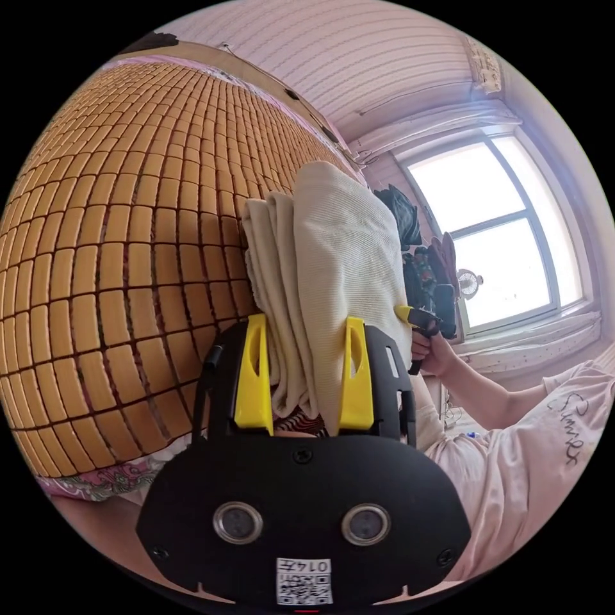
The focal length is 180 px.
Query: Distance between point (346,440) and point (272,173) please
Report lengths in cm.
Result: Around 40.6 cm, point to point.
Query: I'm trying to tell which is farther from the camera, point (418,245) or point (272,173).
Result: Point (418,245) is the farther one.
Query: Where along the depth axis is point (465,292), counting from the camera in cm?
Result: Roughly 131.6 cm.
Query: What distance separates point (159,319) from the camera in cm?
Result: Its depth is about 11.4 cm.
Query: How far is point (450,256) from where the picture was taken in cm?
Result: Close to 69.3 cm.
